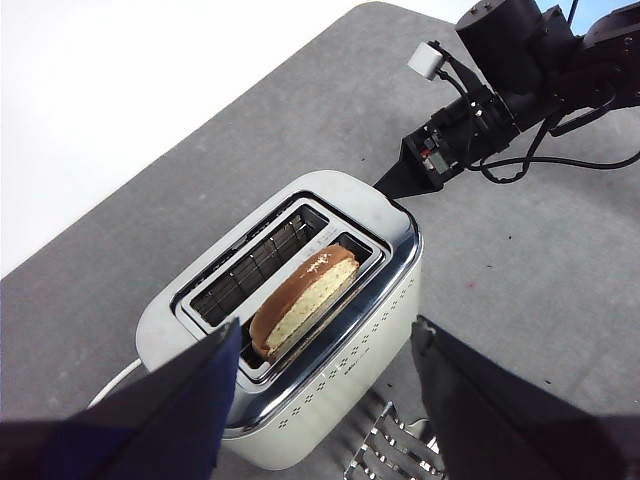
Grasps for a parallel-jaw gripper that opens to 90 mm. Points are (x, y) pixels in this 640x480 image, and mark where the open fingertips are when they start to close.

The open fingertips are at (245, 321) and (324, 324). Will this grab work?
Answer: Yes

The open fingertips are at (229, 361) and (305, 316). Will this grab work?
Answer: No

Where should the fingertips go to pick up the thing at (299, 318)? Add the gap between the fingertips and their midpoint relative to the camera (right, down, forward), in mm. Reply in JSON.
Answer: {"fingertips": [[277, 282], [335, 321]], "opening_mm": 59, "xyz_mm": [-17, 46, 348]}

